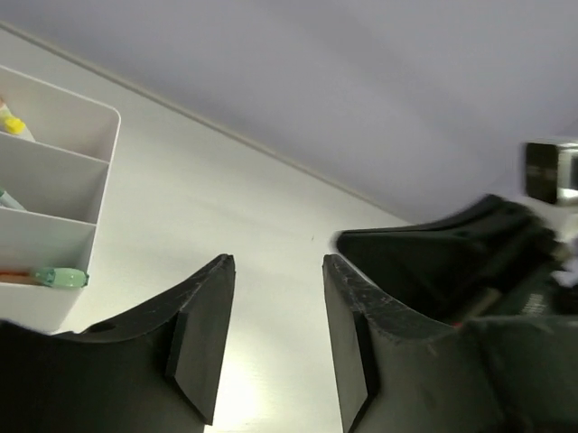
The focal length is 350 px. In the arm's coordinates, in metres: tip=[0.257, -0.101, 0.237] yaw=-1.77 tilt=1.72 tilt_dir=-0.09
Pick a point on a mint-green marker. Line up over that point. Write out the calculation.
Mint-green marker: at (52, 277)
Where the gripper would land: (114, 429)
Offset right in the picture ≈ -0.086 m
Offset up in the picture ≈ 0.051 m
Picture right, in the arm's axes = (cos(yaw), sin(yaw)) = (cos(-1.77), sin(-1.77)) = (-0.198, -0.980)
Picture up, in the arm's axes = (-sin(yaw), cos(yaw)) = (0.980, -0.198)
Move = offset right · picture right + offset up · picture up = -0.086 · (-0.198, -0.980) + 0.051 · (0.980, -0.198) = (0.067, 0.074) m
Target = tip + move = (0.257, -0.101) + (0.067, 0.074) = (0.324, -0.027) m
Distance to move = √(0.067² + 0.074²) = 0.100 m
Lined up before moving (within 0.02 m)? 0.100 ≥ 0.02, so no
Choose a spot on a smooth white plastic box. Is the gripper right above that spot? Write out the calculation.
Smooth white plastic box: at (57, 175)
Where the gripper would land: (114, 429)
Offset right in the picture ≈ -0.126 m
Offset up in the picture ≈ 0.138 m
Picture right, in the arm's axes = (cos(yaw), sin(yaw)) = (cos(-1.77), sin(-1.77)) = (-0.198, -0.980)
Picture up, in the arm's axes = (-sin(yaw), cos(yaw)) = (0.980, -0.198)
Move = offset right · picture right + offset up · picture up = -0.126 · (-0.198, -0.980) + 0.138 · (0.980, -0.198) = (0.160, 0.096) m
Target = tip + move = (0.257, -0.101) + (0.160, 0.096) = (0.417, -0.005) m
Distance to move = √(0.160² + 0.096²) = 0.187 m
Lined up (within 0.02 m)? 0.187 ≥ 0.02, so no
